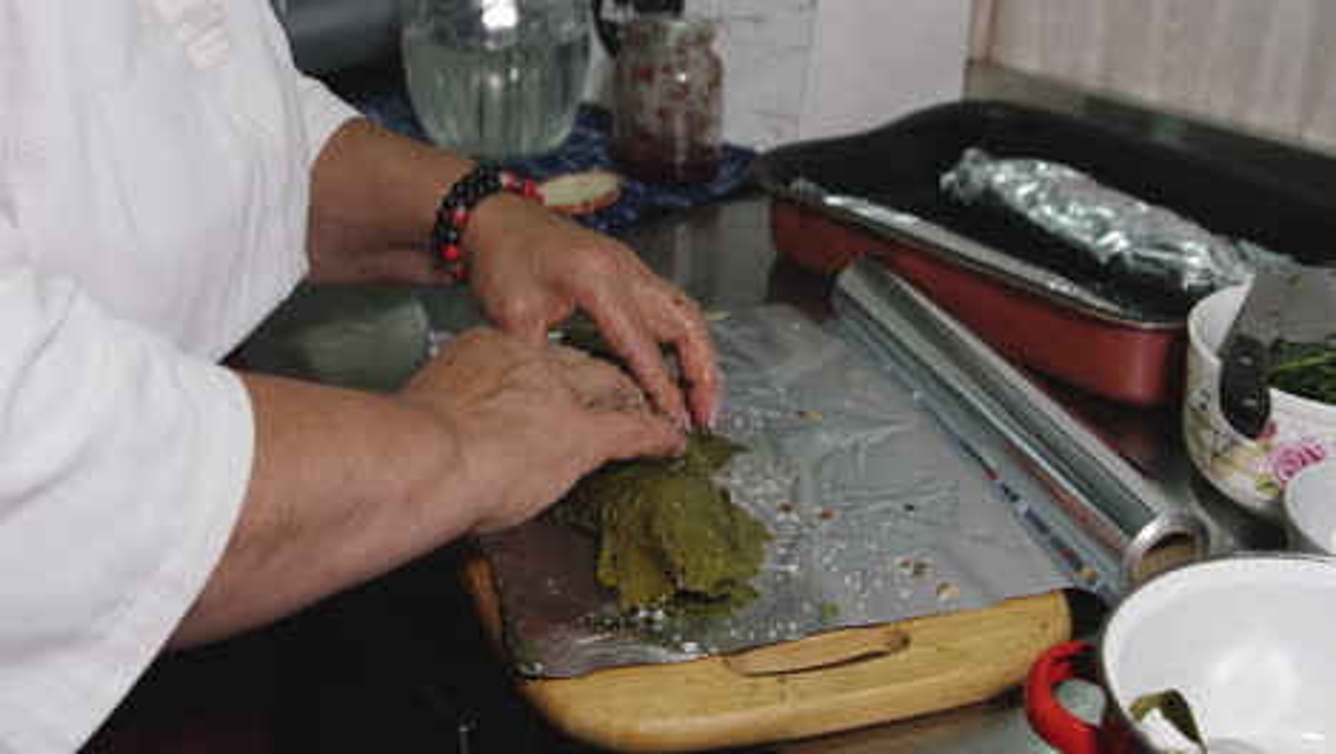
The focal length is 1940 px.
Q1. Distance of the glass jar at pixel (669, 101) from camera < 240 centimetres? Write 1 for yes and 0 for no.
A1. 1

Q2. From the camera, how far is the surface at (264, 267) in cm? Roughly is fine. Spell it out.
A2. Ninety-five centimetres

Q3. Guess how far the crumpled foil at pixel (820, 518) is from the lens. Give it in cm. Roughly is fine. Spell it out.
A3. Ninety-three centimetres

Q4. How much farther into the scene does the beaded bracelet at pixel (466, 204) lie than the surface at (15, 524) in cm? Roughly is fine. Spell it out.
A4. Twenty-nine centimetres

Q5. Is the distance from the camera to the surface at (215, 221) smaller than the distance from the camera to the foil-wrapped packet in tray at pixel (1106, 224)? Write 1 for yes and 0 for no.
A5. 1

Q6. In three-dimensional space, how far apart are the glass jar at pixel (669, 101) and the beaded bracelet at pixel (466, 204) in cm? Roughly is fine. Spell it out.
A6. Thirty-two centimetres

